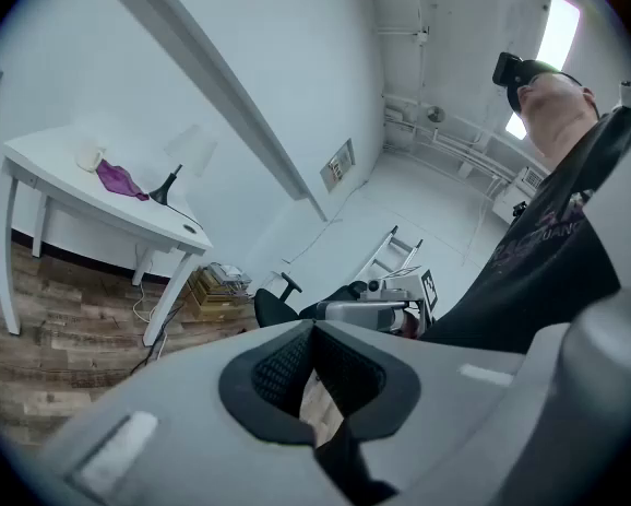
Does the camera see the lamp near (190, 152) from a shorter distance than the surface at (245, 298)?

yes

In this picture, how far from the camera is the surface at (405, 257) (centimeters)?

approximately 196.0 centimeters

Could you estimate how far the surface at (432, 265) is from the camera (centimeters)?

approximately 183.4 centimeters

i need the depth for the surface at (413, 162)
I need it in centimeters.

approximately 221.6 centimeters

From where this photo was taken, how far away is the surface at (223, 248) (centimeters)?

approximately 134.9 centimeters

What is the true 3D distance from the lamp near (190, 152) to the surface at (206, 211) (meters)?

approximately 0.634 meters

